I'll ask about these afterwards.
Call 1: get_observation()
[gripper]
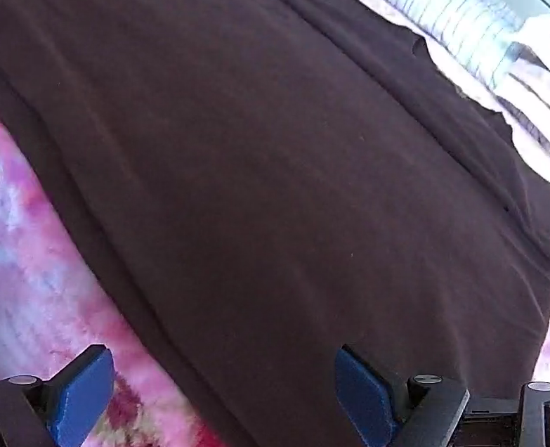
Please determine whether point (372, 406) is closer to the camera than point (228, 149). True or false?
True.
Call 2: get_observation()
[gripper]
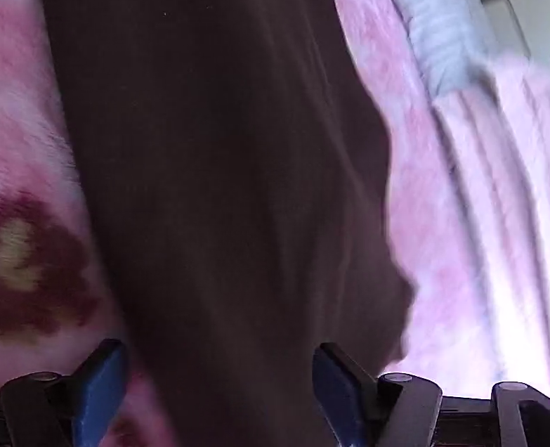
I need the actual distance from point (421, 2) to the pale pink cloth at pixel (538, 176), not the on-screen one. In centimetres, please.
31.4 cm.
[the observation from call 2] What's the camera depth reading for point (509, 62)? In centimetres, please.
74.5 cm.
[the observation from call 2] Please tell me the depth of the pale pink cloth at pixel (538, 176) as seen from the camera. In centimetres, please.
69.3 cm.
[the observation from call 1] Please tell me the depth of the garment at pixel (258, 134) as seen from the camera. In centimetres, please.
27.8 cm.
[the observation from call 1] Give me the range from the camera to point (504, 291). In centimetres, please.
33.6 cm.
